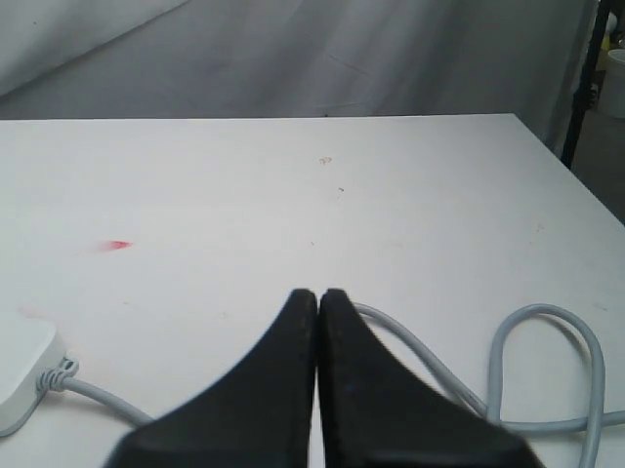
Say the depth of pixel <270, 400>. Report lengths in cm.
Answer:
Maybe 6.7 centimeters.
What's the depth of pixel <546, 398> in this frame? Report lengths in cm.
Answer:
30.6 centimeters, roughly.
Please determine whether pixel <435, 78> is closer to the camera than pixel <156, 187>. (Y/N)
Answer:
N
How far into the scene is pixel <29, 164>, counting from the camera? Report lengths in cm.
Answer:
55.8 centimeters.
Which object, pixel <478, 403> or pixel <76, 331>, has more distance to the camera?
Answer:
Pixel <76, 331> is further away.
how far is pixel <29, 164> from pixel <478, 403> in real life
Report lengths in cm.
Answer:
~52.8 centimeters
